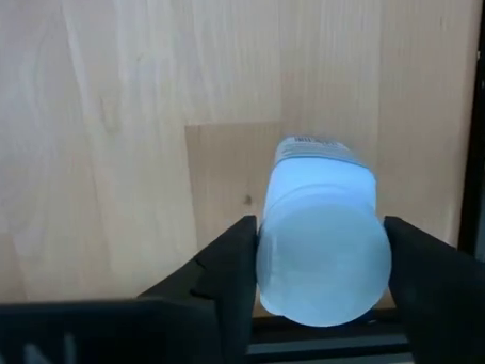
Prompt: Planning a pinch grasp on the white cap at (324, 264): how wide is it? I need it in cm. Format: JSON
Response: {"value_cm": 3.6}

